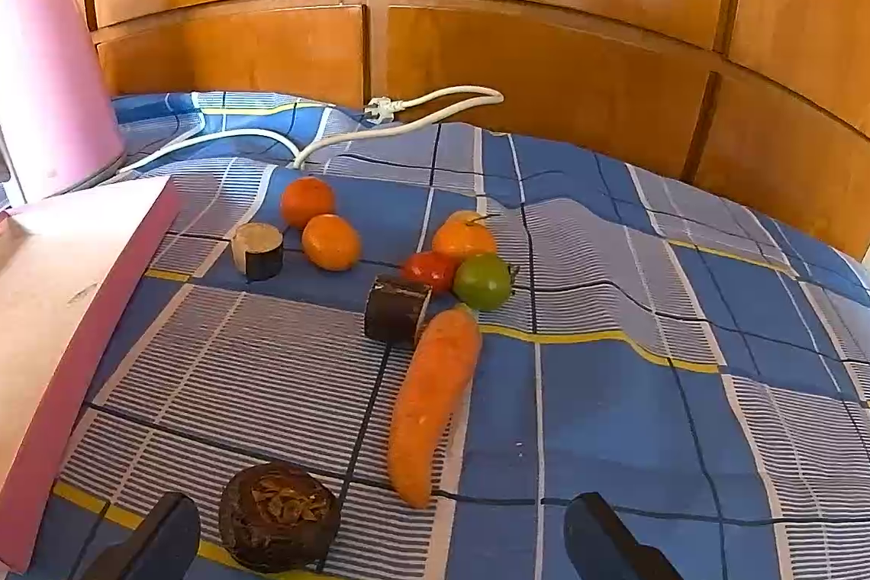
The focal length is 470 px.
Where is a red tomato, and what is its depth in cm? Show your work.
Position in the image: (430, 269)
Opposite edges: (408, 258), (453, 279)
Size in pixels = √((453 - 408)² + (279 - 258)²) = 50 px
True size ≈ 2.9 cm
Depth = focal length × true size / size in pixels = 470 × 2.9 / 50 = 27.3 cm
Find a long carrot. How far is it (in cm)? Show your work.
Position in the image: (448, 351)
Opposite edges: (399, 393), (451, 411)
Size in pixels = √((451 - 399)² + (411 - 393)²) = 55 px
True size ≈ 2.4 cm
Depth = focal length × true size / size in pixels = 470 × 2.4 / 55 = 20.5 cm
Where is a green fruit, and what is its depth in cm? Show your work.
Position in the image: (481, 278)
Opposite edges: (461, 263), (507, 299)
Size in pixels = √((507 - 461)² + (299 - 263)²) = 58 px
True size ≈ 3.3 cm
Depth = focal length × true size / size in pixels = 470 × 3.3 / 58 = 26.7 cm
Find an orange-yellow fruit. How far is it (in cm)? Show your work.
Position in the image: (329, 240)
Opposite edges: (302, 242), (360, 242)
Size in pixels = 360 - 302 = 58 px
True size ≈ 3.6 cm
Depth = focal length × true size / size in pixels = 470 × 3.6 / 58 = 29.2 cm
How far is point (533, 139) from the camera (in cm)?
44.9
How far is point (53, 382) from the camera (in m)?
0.178
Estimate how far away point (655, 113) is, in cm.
41.3
